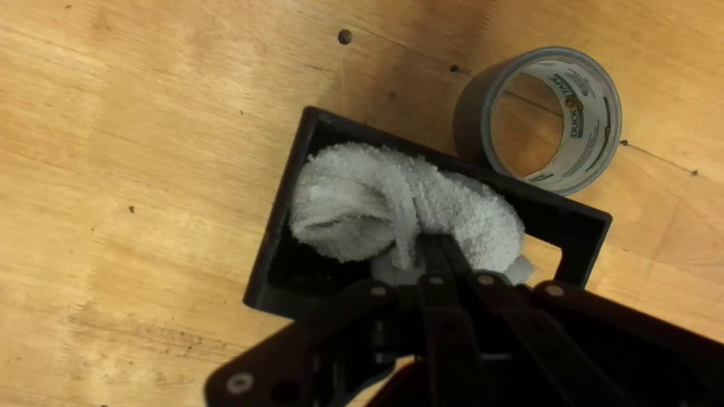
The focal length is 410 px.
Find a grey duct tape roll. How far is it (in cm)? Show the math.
Location: (579, 82)
Opposite edges: (466, 86), (618, 140)
Size in pixels = √((618 − 466)² + (140 − 86)²) = 161 px
Actual size ≈ 10.0 cm
Depth = focal length × actual size / size in pixels = 410 × 10.0 / 161 = 25.5 cm
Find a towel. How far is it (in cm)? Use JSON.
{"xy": [375, 196], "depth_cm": 17.4}
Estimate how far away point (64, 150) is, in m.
0.259
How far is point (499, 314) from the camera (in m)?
0.105
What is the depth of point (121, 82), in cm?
25.8
